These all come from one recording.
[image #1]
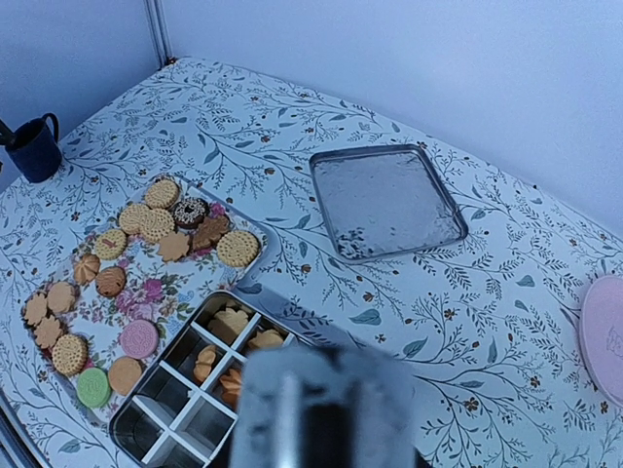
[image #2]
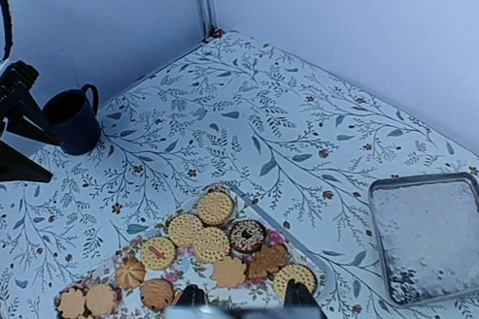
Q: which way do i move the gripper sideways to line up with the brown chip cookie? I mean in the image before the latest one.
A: Left.
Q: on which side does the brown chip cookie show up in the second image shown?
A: Left.
